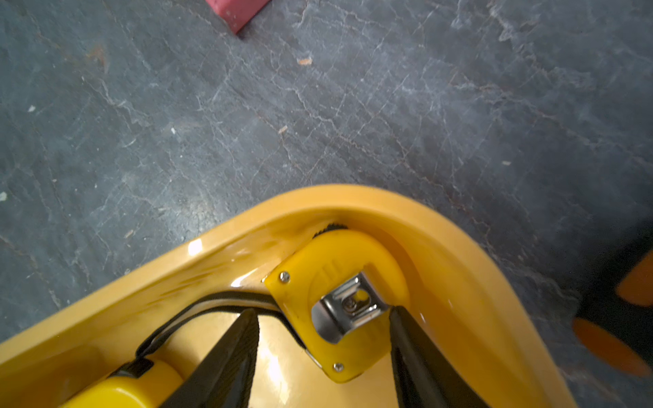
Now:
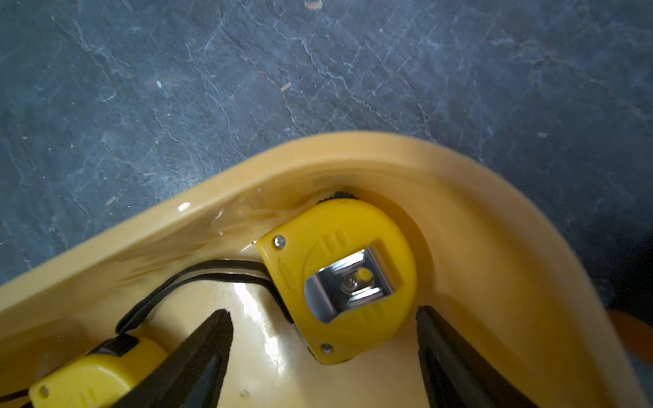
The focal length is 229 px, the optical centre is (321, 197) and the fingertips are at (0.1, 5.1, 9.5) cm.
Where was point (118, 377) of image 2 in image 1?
[135, 398]
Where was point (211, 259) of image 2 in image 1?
[223, 290]
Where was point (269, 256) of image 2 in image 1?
[277, 290]
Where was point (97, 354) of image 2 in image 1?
[116, 376]
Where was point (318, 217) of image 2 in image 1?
[315, 250]
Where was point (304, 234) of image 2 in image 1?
[305, 267]
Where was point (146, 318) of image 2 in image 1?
[163, 343]
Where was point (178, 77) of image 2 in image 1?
[189, 124]
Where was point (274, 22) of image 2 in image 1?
[271, 76]
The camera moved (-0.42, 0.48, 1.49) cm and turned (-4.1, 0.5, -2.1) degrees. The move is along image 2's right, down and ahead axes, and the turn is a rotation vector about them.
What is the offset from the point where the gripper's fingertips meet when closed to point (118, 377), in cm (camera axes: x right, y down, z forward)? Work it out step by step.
Same point in image 1: (135, 398)
Lens distortion: small
With the camera's turn undone = (135, 398) rotated by (4.1, -0.5, 2.1) degrees = (136, 365)
Shift in x = 136 - 118 = 18 px
Pixels from centre = 136 - 321 = -185 px
Depth = (focal length * move right - pixels from centre * move ahead) / shift = (229 * (-0.42) - (-185) * 1.49) / 18 = (-96.18 - (-275.65)) / 18 = 179.47 / 18 = 10.0 cm
Right of the camera: about -8.9 cm
Down from the camera: about 7.4 cm
From the fingertips = (right, down, depth) - fingertips = (-8.9, 7.4, 10.0) - (0.1, 5.1, 9.5) = (-9.0, 2.3, 0.5) cm
Is that point where the fingertips would close? no
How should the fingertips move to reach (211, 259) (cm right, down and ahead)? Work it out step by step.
Same point in image 1: (223, 290)
Lens distortion: small
With the camera's turn undone = (223, 290) rotated by (4.1, -0.5, 2.1) degrees = (220, 268)
Shift in x = 220 - 211 = 9 px, too small to triangulate
Depth: about 11.7 cm
Right of the camera: about -5.6 cm
Down from the camera: about 3.0 cm
From the fingertips = (right, down, depth) - fingertips = (-5.6, 3.0, 11.7) - (0.1, 5.1, 9.5) = (-5.7, -2.1, 2.2) cm
Is that point where the fingertips would close? no
